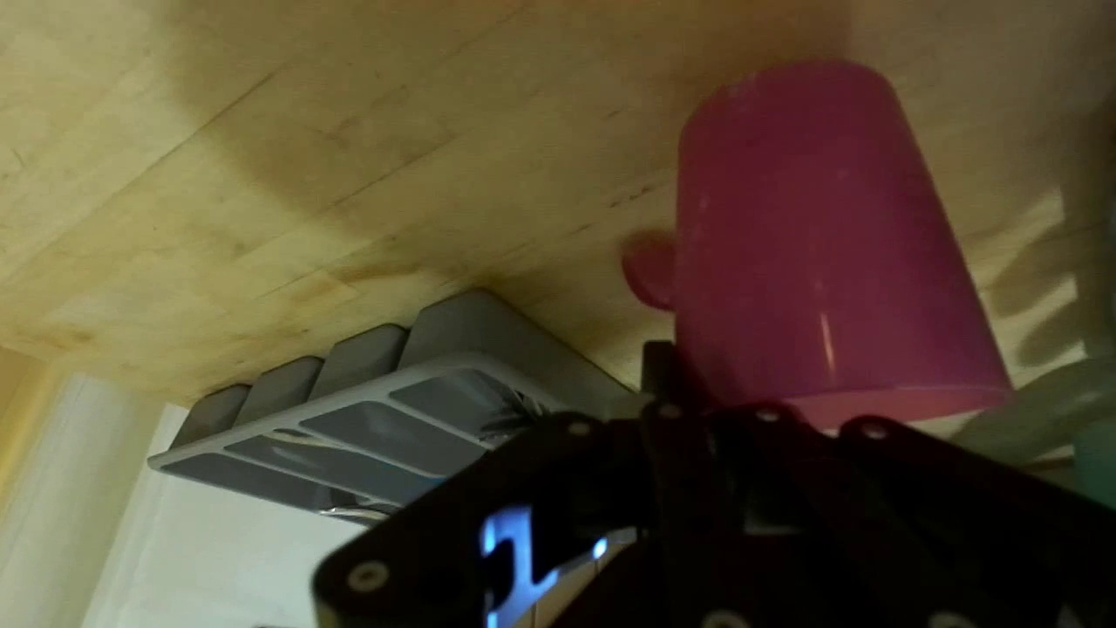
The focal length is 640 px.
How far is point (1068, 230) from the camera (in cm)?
23.1
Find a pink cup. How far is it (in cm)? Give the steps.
Location: (815, 289)
Endpoints: (675, 319), (942, 212)
Apparent size = √((942 − 675)² + (319 − 212)²) = 288 px
Physical size ≈ 6.7 cm
Depth = focal length × physical size ÷ apparent size = 640 × 6.7 ÷ 288 = 14.9 cm
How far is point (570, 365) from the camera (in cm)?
31.2
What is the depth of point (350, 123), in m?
0.197
